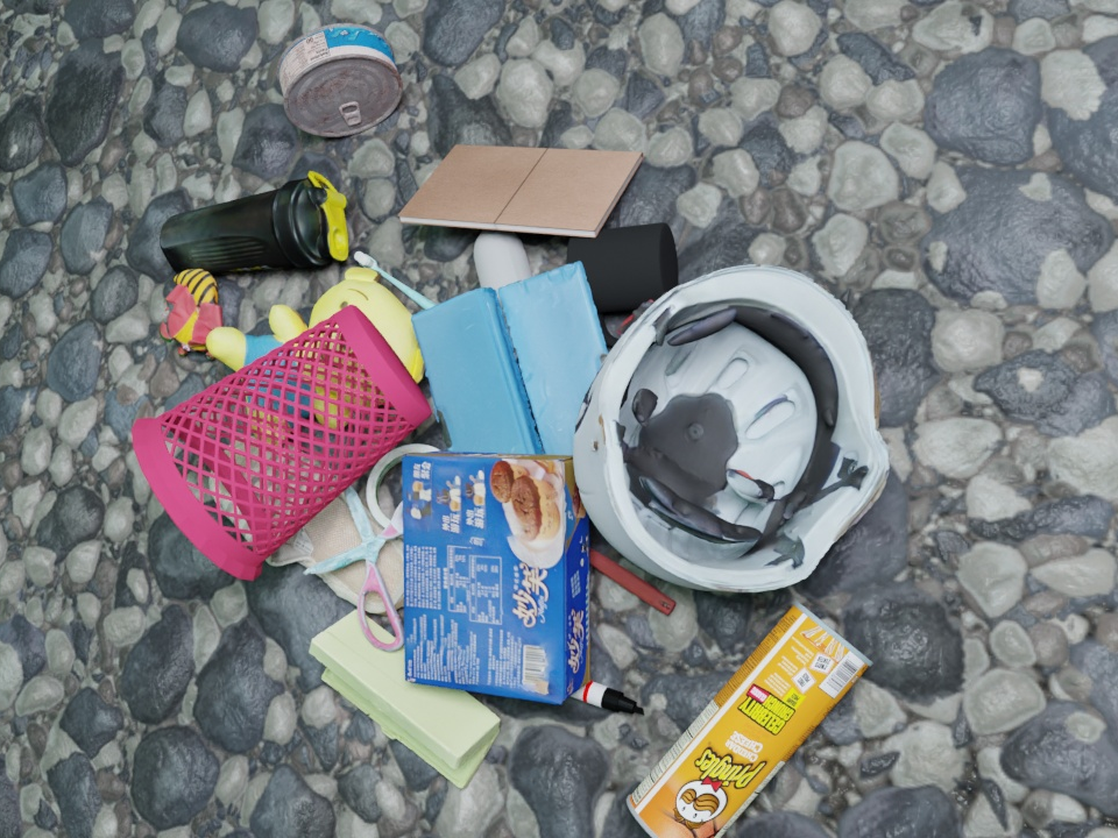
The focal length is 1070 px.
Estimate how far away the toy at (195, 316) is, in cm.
119.7
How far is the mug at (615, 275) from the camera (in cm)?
100.3
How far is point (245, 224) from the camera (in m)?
1.13
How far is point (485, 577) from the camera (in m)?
0.90
